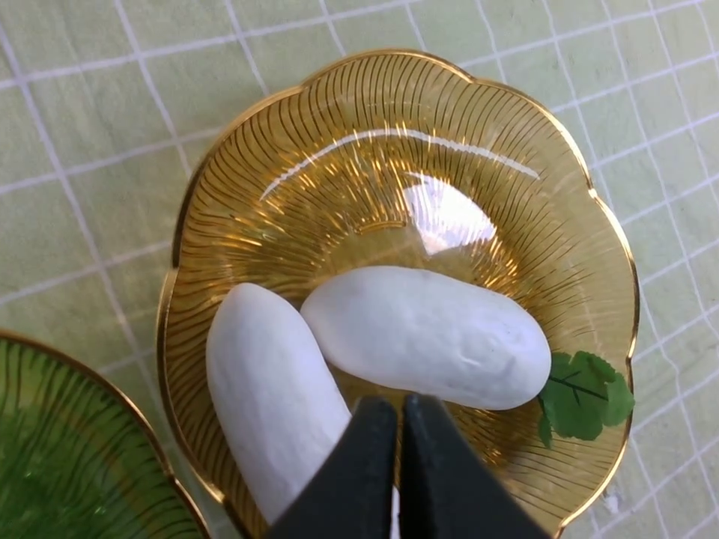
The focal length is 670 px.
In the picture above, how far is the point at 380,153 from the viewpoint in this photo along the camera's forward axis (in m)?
0.327

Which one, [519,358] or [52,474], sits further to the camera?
[519,358]

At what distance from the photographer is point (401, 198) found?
344 millimetres

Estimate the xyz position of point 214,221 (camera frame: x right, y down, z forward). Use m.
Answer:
(-0.058, -0.019, 0.275)

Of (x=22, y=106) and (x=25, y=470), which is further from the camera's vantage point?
(x=22, y=106)

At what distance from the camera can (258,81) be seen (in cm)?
32.1

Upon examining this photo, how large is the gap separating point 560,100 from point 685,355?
0.599 ft

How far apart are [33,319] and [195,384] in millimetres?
69

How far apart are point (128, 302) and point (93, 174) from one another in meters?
0.055

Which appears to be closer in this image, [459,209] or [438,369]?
[438,369]

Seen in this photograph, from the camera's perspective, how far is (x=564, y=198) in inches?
14.44

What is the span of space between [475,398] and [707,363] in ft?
0.720

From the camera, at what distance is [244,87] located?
31.8 cm

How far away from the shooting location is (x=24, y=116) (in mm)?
276

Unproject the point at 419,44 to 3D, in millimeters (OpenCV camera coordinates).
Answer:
(32, -121, 365)

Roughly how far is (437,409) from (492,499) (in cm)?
2.8

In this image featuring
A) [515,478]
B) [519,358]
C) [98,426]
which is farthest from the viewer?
[515,478]

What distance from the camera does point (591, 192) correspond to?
1.191 ft

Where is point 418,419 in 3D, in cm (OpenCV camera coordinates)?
(0.9, 2.3, 10.3)

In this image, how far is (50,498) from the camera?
0.259 metres

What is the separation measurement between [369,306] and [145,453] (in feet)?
0.337

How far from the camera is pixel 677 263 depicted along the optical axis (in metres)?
0.436

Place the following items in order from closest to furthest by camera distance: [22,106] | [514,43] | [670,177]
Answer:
[22,106], [514,43], [670,177]
